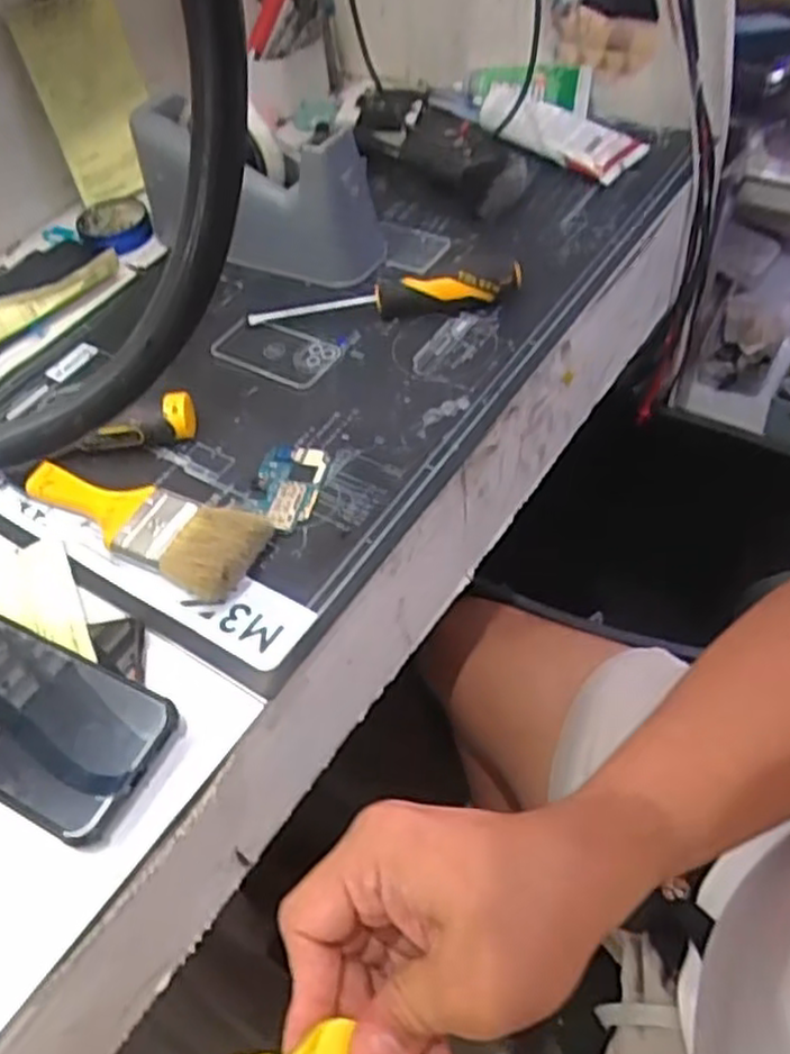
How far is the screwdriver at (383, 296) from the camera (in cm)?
59.4
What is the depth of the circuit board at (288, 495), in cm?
50.1
